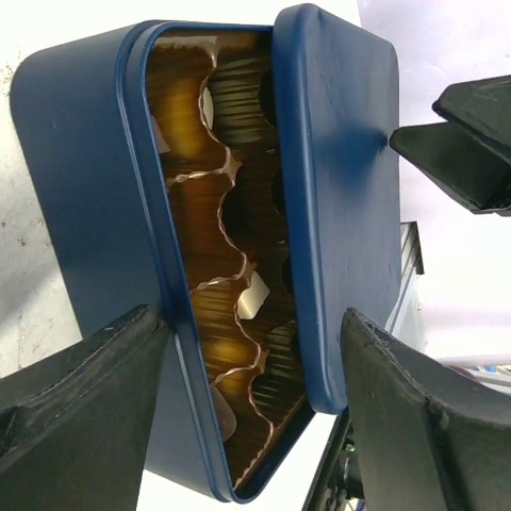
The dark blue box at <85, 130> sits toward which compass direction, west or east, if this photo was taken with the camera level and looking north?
West.
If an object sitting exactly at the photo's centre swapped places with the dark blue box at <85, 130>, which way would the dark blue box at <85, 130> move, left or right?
Right.
